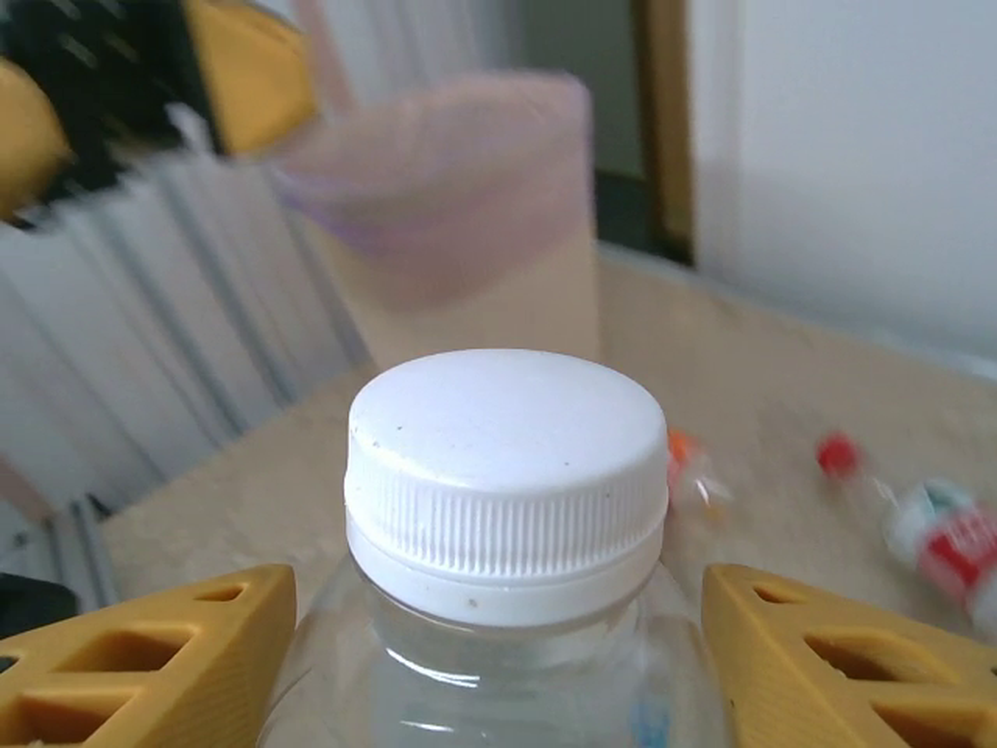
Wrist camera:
2.2 in of clearance, enough for the white cap at x=507, y=490?
Yes
From the camera, how far is the white cap at x=507, y=490? Tell me briefly.
Looks like 2.4 in.
